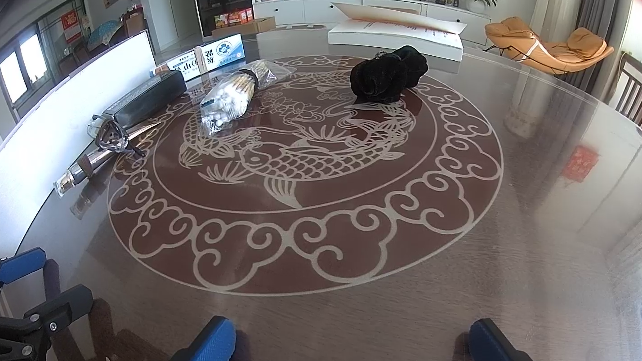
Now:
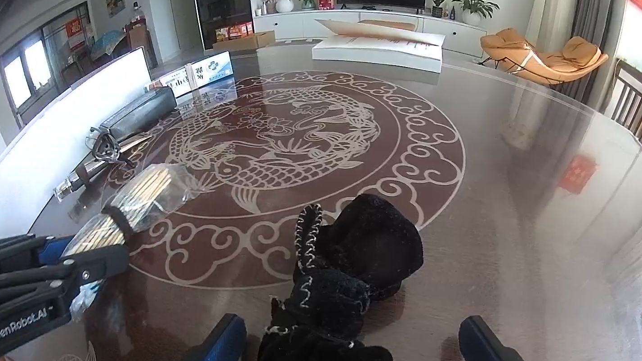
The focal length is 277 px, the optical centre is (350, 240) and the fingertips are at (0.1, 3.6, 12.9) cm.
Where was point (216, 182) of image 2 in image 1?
[243, 172]
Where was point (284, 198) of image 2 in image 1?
[327, 191]
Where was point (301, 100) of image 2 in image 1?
[326, 85]
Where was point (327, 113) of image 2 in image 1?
[357, 100]
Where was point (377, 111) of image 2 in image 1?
[408, 99]
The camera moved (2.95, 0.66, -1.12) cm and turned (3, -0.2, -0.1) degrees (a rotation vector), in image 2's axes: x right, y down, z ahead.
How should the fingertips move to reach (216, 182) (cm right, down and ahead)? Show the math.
In image 1: (243, 172)
Lens distortion: too large to triangulate
Depth by eye ≈ 18.9 cm
Right of the camera ≈ -10.2 cm
Down from the camera ≈ -4.4 cm
From the fingertips = (right, down, depth) - fingertips = (-10.2, -4.4, 18.9) - (0.1, 3.6, 12.9) = (-10.3, -8.0, 6.0) cm
Is that point where the fingertips would close? no
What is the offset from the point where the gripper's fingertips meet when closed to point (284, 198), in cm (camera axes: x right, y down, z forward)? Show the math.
In image 1: (327, 191)
Lens distortion: small
Corrected for the turn = (327, 191) rotated by (-3, 0.2, 0.1) degrees = (328, 206)
Disparity in x = 328 - 284 = 44 px
Pixels from centre = 328 - 350 = -22 px
Depth = (focal length * move right - pixels from centre * move ahead) / disparity = (277 * 2.95 - (-22) * (-1.12)) / 44 = (817.15 - 24.64) / 44 = 792.51 / 44 = 18.0 cm
Right of the camera = (x - centre x) * depth / focal length = (284 - 350) * 18.0 / 277 = -4.3 cm
Down from the camera = (y - centre y) * depth / focal length = (198 - 240) * 18.0 / 277 = -2.7 cm
From the fingertips = (right, down, depth) - fingertips = (-4.3, -2.7, 18.0) - (0.1, 3.6, 12.9) = (-4.4, -6.3, 5.1) cm
Is that point where the fingertips would close? no
